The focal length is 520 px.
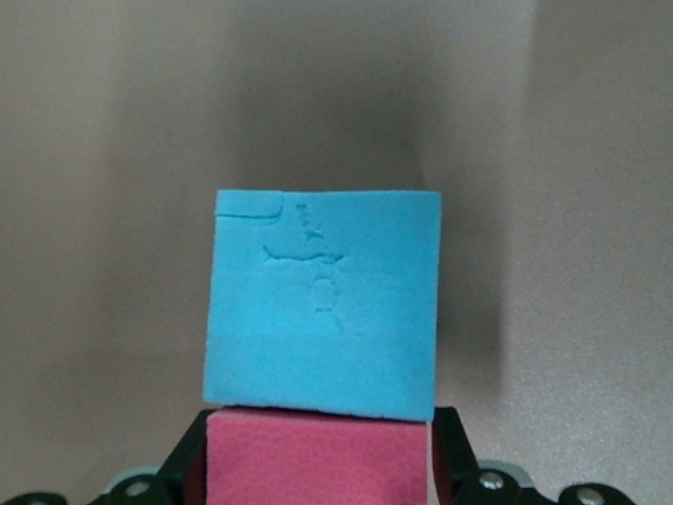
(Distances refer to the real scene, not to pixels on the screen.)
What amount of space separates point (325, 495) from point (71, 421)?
0.133m

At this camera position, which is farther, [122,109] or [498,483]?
[122,109]

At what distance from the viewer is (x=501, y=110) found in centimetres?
18.6

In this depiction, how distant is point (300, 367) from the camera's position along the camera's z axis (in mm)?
136

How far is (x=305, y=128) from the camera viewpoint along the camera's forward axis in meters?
0.201

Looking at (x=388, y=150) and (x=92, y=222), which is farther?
(x=92, y=222)

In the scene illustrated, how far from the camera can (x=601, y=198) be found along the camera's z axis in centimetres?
17.6

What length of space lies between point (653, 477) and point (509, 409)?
0.166 feet

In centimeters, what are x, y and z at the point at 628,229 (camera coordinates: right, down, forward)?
(10.2, -0.8, 17.4)

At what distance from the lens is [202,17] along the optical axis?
215 millimetres

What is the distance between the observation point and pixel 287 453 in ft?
0.427

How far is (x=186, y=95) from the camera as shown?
21.3cm

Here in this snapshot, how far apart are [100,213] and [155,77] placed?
0.061 meters

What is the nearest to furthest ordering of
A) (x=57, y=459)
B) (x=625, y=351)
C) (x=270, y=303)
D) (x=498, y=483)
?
(x=498, y=483)
(x=270, y=303)
(x=625, y=351)
(x=57, y=459)

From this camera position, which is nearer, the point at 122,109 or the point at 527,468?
the point at 527,468

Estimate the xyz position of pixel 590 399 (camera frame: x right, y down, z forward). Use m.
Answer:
(0.087, 0.050, 0.172)

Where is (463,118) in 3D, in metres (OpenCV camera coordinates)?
(0.048, -0.050, 0.189)

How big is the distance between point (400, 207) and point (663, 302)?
105 mm

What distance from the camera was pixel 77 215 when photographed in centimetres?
21.8

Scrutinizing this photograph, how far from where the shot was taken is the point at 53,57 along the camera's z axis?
228 mm

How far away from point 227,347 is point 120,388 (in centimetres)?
9.1

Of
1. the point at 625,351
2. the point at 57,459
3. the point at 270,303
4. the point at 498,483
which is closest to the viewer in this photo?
the point at 498,483

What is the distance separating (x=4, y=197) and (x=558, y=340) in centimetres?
23.2
